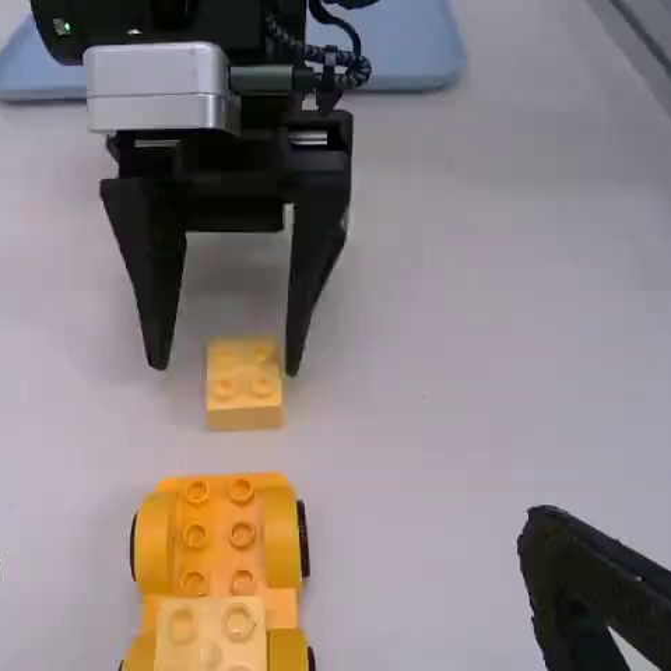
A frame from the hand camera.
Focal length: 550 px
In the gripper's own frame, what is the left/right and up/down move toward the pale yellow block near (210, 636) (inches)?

0.5 inches left; 2.9 inches down

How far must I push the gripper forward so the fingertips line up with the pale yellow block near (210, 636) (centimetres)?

approx. 3.3 centimetres

